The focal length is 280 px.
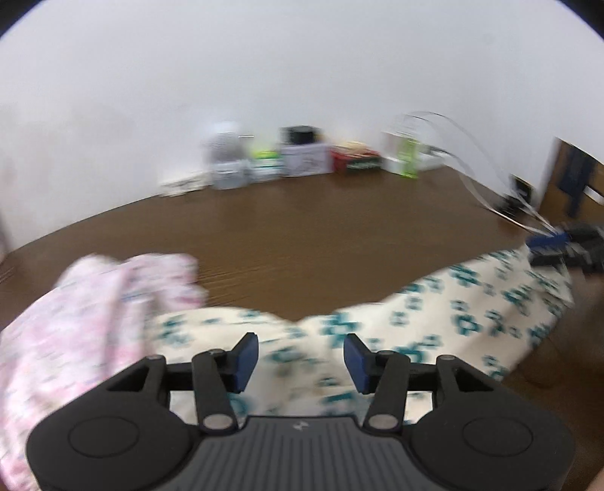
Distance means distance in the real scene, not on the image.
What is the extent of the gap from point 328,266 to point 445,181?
0.34 m

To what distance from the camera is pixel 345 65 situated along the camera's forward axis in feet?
1.65

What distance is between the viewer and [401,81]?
1.820 ft

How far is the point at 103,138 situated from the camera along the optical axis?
1.383 ft

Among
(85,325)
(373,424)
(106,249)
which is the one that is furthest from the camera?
(106,249)

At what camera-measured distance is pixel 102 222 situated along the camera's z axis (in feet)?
1.27

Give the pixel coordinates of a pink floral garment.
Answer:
(87, 302)

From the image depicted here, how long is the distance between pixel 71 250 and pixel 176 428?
1.403ft

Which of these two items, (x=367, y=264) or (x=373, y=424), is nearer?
(x=373, y=424)

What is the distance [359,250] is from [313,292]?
7.9 cm

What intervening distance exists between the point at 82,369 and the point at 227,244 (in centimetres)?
20.5

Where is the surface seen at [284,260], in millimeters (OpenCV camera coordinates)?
(-18, -9, 282)

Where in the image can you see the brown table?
(302, 234)

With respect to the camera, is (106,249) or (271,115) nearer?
(106,249)

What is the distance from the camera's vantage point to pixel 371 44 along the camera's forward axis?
0.48 m

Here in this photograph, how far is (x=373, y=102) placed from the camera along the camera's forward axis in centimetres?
57.4

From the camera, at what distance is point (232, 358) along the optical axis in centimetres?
9.9

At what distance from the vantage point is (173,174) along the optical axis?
52.2cm

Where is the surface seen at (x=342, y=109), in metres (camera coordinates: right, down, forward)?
(0.090, -0.361, 0.565)
